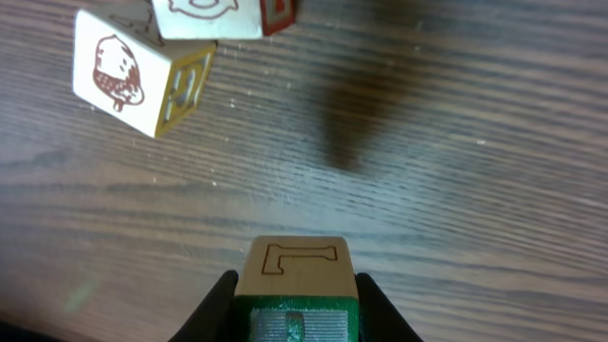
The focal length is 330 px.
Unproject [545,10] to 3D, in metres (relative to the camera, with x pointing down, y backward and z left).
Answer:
(-0.045, -0.090, -0.067)

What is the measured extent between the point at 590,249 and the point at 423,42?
0.103 metres

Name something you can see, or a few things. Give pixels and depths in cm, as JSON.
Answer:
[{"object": "acorn cube", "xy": [127, 73], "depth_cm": 9.9}, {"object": "green-faced cube", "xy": [295, 263], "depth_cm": 9.0}]

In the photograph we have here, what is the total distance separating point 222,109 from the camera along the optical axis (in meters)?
0.132

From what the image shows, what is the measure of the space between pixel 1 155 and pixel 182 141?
11.6 cm

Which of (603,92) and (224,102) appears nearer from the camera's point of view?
(603,92)

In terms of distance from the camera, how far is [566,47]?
93 millimetres

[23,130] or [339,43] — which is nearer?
[339,43]

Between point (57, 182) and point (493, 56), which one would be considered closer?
point (493, 56)

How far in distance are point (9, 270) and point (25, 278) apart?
13mm

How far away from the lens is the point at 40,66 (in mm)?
142

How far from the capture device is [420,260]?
0.480 ft

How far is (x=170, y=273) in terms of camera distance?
0.197 metres

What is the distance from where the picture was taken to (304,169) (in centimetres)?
13.7

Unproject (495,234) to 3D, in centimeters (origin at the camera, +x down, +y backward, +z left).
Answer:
(2.5, -13.1, -7.7)

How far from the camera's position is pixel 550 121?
0.104 metres

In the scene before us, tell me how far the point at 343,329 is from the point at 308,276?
1.5 centimetres

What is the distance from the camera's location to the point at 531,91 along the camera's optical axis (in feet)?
0.332
